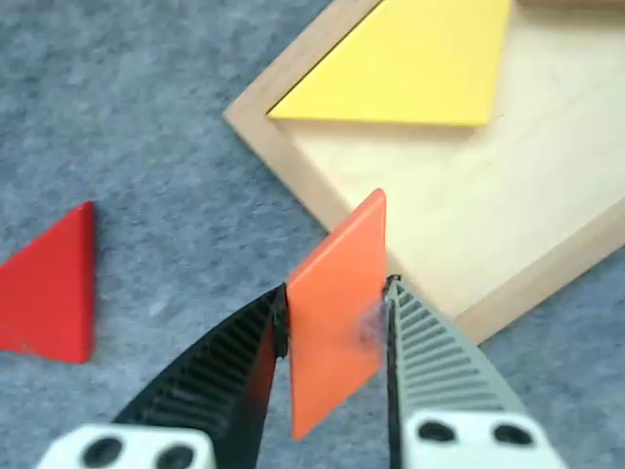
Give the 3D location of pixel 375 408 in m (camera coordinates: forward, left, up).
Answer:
(0.183, -0.027, -0.071)

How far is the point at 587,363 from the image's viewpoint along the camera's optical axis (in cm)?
17.0

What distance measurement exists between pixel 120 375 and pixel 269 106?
0.13m

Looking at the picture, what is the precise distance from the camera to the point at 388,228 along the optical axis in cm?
15.6

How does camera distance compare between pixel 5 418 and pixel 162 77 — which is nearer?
pixel 162 77

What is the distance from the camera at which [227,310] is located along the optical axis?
0.566ft

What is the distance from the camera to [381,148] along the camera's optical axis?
5.81 inches

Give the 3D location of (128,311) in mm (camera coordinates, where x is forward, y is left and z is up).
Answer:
(175, 72, -30)

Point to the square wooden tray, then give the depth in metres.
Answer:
[489, 214], 0.152 metres

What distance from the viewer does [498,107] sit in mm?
141

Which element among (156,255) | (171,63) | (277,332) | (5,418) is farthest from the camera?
(5,418)

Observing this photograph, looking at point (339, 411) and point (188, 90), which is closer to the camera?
point (188, 90)

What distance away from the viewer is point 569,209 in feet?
0.49

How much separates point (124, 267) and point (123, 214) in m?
0.02

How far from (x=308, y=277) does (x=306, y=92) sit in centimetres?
5.7

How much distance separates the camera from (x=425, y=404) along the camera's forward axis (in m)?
0.08

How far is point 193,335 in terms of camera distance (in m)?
0.18
